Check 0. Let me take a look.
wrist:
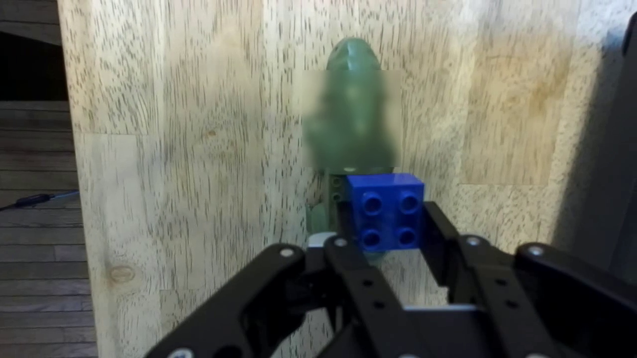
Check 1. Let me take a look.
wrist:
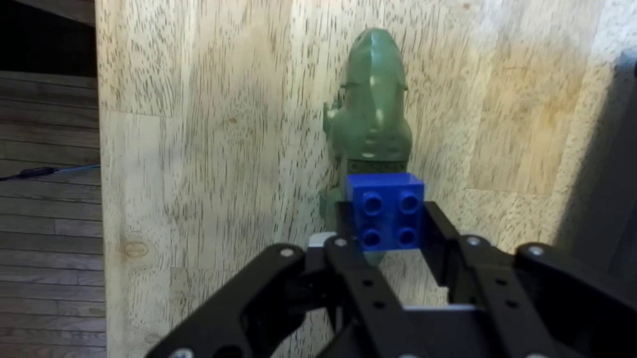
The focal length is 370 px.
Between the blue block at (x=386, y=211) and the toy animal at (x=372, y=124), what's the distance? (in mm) They're about 44mm apart.
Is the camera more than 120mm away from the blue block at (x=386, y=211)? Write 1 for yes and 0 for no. 1
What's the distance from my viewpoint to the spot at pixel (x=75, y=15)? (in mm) Estimated at 995mm.
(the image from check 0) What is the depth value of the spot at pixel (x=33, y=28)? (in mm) About 984mm.
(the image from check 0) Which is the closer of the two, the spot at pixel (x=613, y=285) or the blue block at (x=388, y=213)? the spot at pixel (x=613, y=285)
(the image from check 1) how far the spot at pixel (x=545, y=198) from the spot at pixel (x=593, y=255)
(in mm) Just about 47mm.
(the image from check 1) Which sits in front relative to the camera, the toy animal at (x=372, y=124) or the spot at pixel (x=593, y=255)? The toy animal at (x=372, y=124) is nearer.
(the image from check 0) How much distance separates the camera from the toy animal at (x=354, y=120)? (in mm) Looks like 169mm.
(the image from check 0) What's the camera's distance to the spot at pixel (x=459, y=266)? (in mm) I'd estimate 119mm.
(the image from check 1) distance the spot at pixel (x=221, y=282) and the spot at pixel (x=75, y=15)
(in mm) Just about 1092mm.
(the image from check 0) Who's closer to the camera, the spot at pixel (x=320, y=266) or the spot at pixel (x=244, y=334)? The spot at pixel (x=244, y=334) is nearer.
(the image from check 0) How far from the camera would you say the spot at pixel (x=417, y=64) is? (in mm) About 223mm from the camera.
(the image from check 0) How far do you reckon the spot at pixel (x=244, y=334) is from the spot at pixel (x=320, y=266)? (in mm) Just about 38mm.
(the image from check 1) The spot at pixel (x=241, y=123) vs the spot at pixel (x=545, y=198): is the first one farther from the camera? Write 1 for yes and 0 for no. 0
